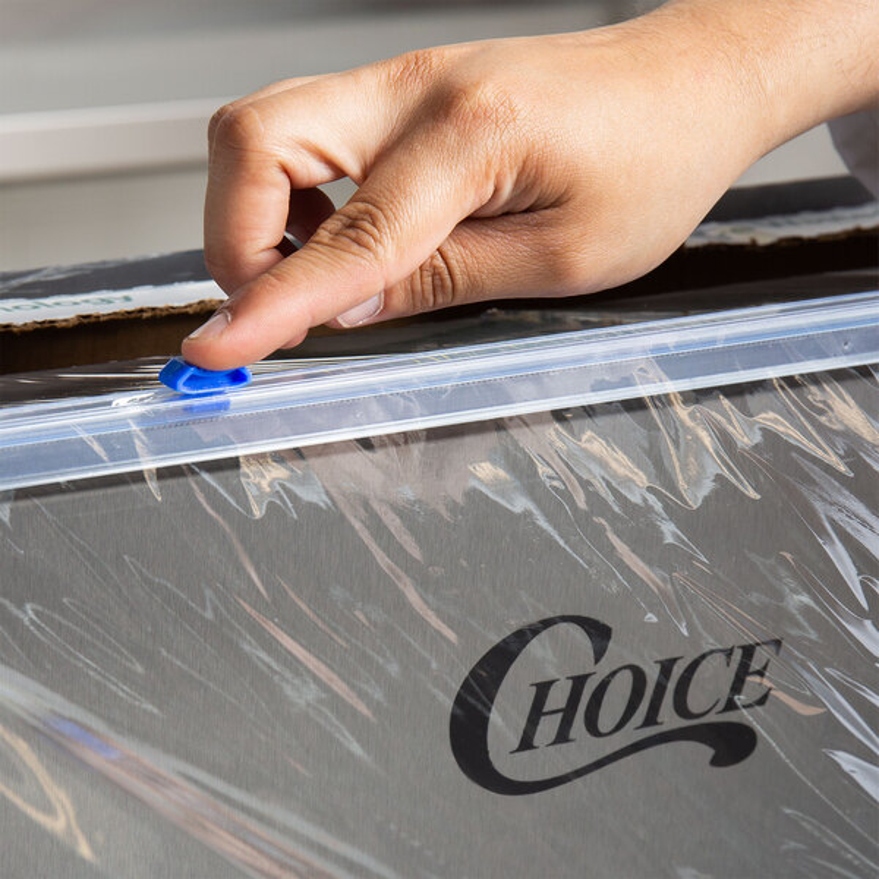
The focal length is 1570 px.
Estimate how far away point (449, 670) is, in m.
0.386
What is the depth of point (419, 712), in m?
0.385
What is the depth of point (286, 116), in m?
0.405
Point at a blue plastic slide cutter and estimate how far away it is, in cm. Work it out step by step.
Position in the image: (201, 378)
Endpoints: (158, 375), (249, 380)
Size in pixels = √((249 − 158)² + (380 − 375)²) = 91 px
Actual size ≈ 2.2 cm
Distance = focal length × actual size ÷ size in pixels = 1570 × 2.2 ÷ 91 = 38.0 cm
